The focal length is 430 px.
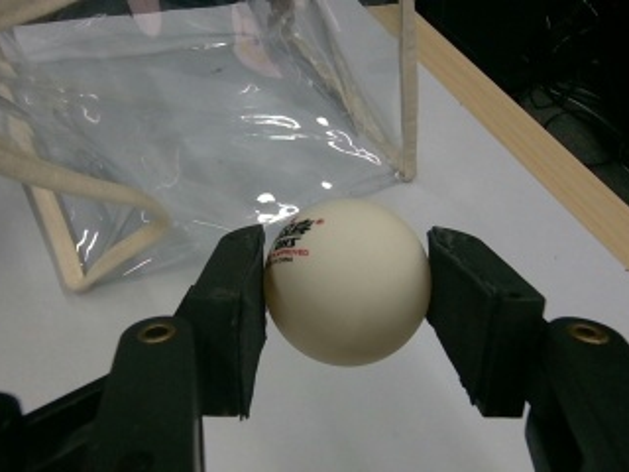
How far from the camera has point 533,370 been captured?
0.237 ft

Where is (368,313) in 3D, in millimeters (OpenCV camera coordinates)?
(10, 15, 83)

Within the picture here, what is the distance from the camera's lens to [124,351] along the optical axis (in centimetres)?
6.3

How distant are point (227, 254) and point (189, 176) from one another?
0.225m

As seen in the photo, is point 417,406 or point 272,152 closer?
point 417,406

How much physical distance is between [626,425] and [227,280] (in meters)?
0.061

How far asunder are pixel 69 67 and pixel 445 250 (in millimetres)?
356

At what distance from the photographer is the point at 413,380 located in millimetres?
244

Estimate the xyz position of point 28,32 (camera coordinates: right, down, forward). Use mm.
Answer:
(-233, -166, 344)

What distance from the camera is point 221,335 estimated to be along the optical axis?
7.1 cm

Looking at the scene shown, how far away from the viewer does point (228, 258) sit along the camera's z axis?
86 mm

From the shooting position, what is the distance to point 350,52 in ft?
1.393

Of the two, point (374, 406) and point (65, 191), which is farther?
point (374, 406)

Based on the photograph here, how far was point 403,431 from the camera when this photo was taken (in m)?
0.227

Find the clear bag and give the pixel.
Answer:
(221,118)

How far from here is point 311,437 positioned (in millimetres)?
217

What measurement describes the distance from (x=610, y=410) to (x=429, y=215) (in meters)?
0.274

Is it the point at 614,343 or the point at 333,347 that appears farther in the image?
the point at 333,347
